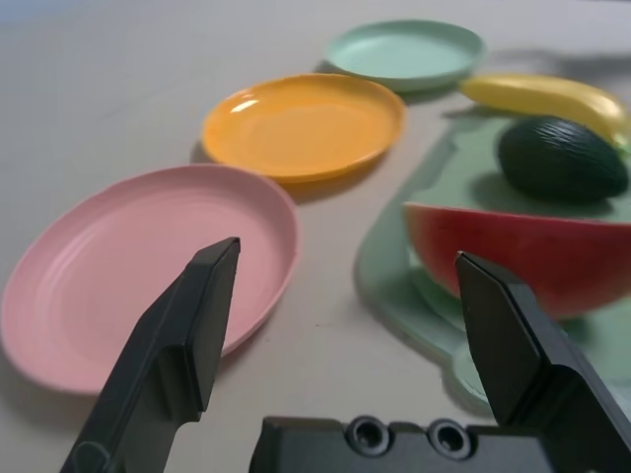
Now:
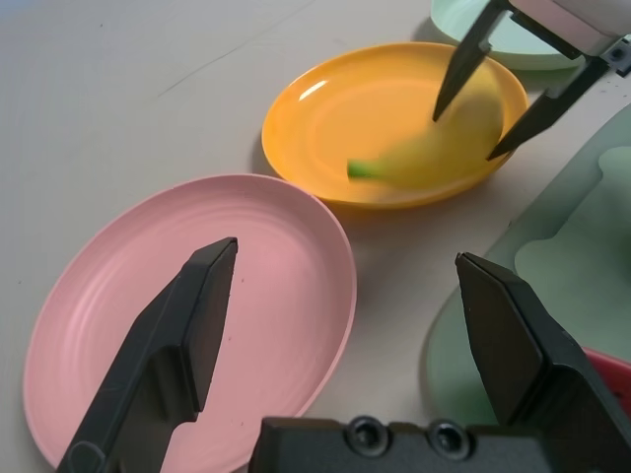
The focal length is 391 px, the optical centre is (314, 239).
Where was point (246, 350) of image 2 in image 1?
hidden
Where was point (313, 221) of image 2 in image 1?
[257, 185]
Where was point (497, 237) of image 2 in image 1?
[394, 191]
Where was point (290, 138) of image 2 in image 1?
[226, 140]
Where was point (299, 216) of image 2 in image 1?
[245, 184]
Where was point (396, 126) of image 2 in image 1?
[312, 128]
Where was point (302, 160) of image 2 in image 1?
[239, 154]
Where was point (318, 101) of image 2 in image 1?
[246, 114]
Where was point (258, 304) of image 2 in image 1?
hidden
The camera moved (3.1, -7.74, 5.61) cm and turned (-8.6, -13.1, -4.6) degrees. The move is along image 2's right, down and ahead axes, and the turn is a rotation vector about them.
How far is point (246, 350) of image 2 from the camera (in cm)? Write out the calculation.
Match in image 1: hidden, so can't triangulate
Depth ≈ 22.4 cm
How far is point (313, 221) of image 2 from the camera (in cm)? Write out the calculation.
Match in image 1: (257, 185)
Lens distortion: small
With the camera's turn undone = (257, 185) rotated by (8.6, 13.1, 4.6) degrees = (354, 123)
Parallax in y = 123 − 221 = -98 px
Pixels from centre = 123 − 239 = -116 px
Depth = (focal length × move down − pixels from centre × move ahead) ÷ parallax = (391 × (-7.74) − (-116) × 5.61) ÷ (-98) = (-3026.34 − (-650.76)) ÷ (-98) = -2375.58 ÷ (-98) = 24.2 cm
